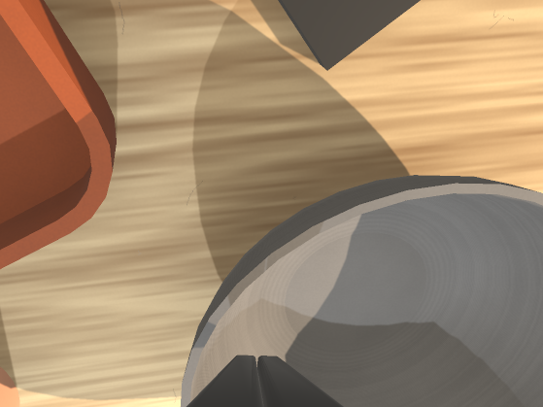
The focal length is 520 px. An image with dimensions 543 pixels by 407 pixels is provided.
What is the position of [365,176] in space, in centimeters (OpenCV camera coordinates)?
(3.5, -1.0, 19.5)

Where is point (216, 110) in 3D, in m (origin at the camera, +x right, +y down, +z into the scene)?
(-0.018, -0.031, 0.171)

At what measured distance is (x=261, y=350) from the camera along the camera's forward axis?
0.214m

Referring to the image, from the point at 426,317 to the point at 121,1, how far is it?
17.5cm

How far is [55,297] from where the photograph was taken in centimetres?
19.2

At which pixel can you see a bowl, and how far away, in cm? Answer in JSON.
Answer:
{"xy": [428, 308], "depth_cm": 22.8}

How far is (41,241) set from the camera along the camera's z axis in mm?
154

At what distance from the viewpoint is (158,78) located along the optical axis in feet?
0.530

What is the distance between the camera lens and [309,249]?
20.0 cm

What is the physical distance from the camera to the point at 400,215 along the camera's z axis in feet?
0.656

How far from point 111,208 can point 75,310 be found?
0.048 meters

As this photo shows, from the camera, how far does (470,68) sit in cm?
18.3

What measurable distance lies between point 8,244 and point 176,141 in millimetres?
62

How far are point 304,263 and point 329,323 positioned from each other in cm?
3.5

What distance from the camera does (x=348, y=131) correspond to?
0.606 feet
